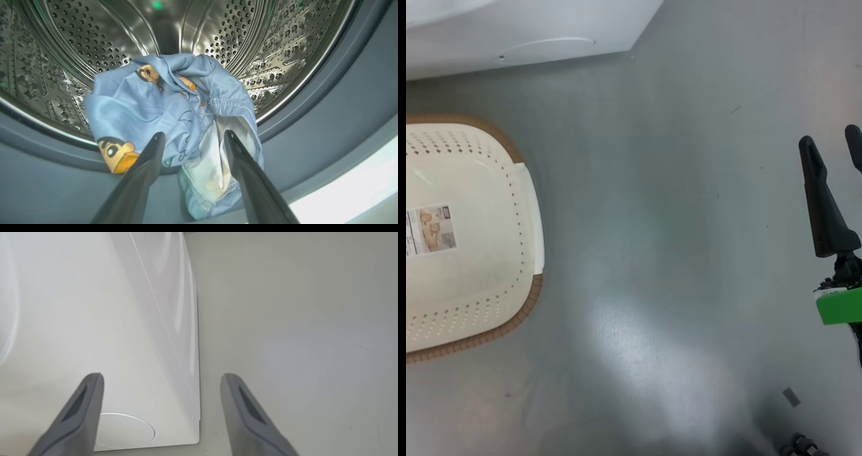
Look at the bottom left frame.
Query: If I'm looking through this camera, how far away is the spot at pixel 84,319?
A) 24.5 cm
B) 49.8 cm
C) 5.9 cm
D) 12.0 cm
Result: A)
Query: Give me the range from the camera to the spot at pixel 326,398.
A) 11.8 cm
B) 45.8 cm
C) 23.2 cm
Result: B)
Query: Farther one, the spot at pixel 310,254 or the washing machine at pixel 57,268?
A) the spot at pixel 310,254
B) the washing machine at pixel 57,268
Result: A)
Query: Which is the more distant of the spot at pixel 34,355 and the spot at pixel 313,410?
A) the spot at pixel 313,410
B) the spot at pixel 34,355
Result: A)
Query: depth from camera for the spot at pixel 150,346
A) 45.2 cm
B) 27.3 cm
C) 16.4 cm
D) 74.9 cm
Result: B)
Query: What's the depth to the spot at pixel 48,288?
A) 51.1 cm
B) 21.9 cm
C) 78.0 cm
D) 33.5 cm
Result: B)
